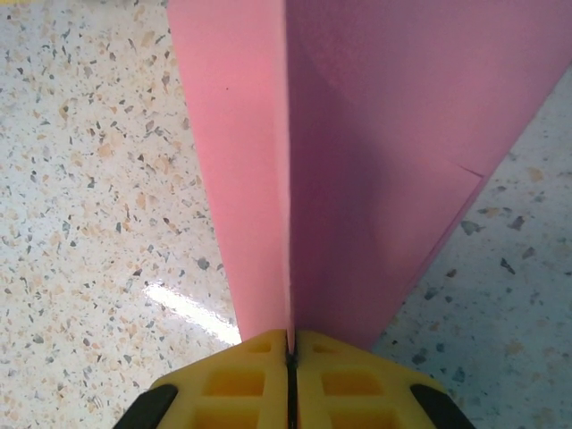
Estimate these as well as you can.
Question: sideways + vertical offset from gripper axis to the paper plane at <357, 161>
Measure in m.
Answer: You'd move 0.016 m right and 0.046 m up.

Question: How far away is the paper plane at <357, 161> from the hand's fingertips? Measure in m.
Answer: About 0.052 m from the paper plane at <357, 161>.

